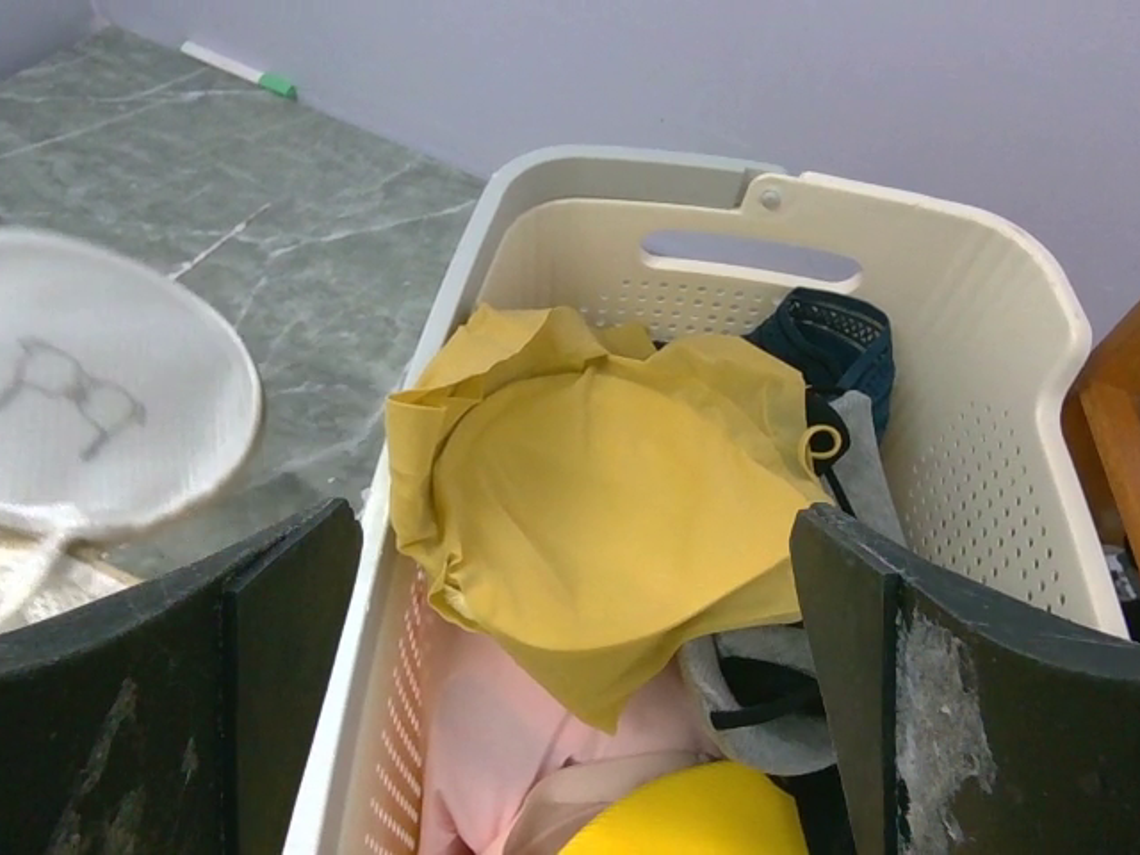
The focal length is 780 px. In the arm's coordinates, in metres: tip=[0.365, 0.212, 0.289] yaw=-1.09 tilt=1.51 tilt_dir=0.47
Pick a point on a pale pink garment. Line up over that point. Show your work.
Pale pink garment: at (508, 738)
Spot straight below the gripper: (541, 733)
Gap right in the image ≈ -0.011 m
Gap up in the image ≈ -0.002 m
Image right, in the arm's axes = (cos(yaw), sin(yaw)) = (cos(-1.09), sin(-1.09)) = (0.462, -0.887)
Image up, in the arm's axes = (-sin(yaw), cos(yaw)) = (0.887, 0.462)
Move = gap right · image right + gap up · image up = -0.011 · (0.462, -0.887) + (-0.002) · (0.887, 0.462) = (-0.007, 0.009) m
New position = tip + move = (0.365, 0.212) + (-0.007, 0.009) = (0.358, 0.221) m
Length of the move = √((-0.007)² + 0.009²) = 0.011 m
Lined up before moving (within 0.02 m)? 0.011 < 0.02, so yes
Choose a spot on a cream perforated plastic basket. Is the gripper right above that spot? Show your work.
Cream perforated plastic basket: at (964, 280)
Spot straight below the gripper: (541, 733)
Gap right in the image ≈ 0.196 m
Gap up in the image ≈ 0.209 m
Image right, in the arm's axes = (cos(yaw), sin(yaw)) = (cos(-1.09), sin(-1.09)) = (0.462, -0.887)
Image up, in the arm's axes = (-sin(yaw), cos(yaw)) = (0.887, 0.462)
Move = gap right · image right + gap up · image up = 0.196 · (0.462, -0.887) + 0.209 · (0.887, 0.462) = (0.276, -0.077) m
New position = tip + move = (0.365, 0.212) + (0.276, -0.077) = (0.641, 0.135) m
Length of the move = √(0.276² + (-0.077)²) = 0.287 m
Lined up (within 0.02 m)? 0.287 ≥ 0.02, so no
